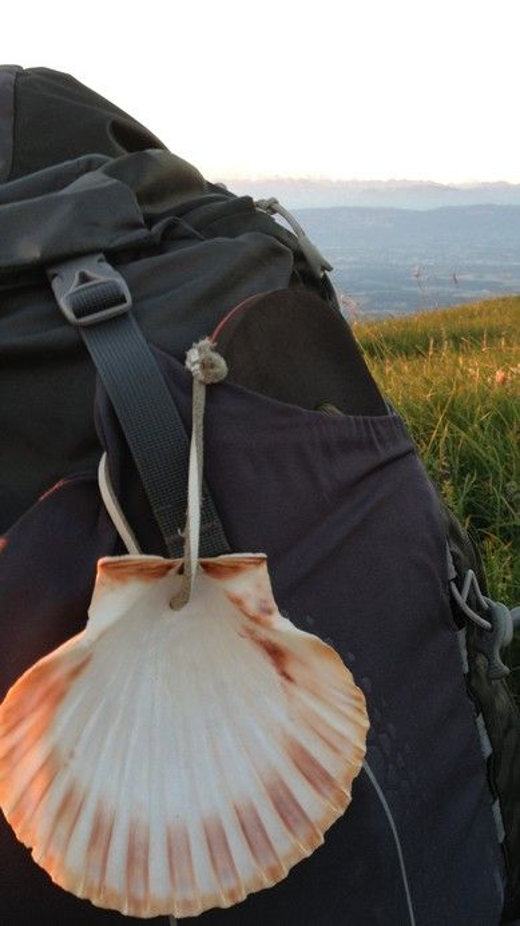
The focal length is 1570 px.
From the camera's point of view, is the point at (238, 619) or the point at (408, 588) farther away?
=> Comparing how far the point at (408, 588) and the point at (238, 619) are from the camera, the farther is the point at (408, 588).
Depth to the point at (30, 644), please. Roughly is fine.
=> The distance between the lens and the point at (30, 644) is 0.52 m.
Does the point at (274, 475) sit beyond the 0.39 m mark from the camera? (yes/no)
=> yes
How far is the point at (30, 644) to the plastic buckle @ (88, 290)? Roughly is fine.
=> Straight-line distance, the point at (30, 644) to the plastic buckle @ (88, 290): 0.13 m.
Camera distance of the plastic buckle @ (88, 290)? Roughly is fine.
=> The scene depth at the plastic buckle @ (88, 290) is 0.56 m.
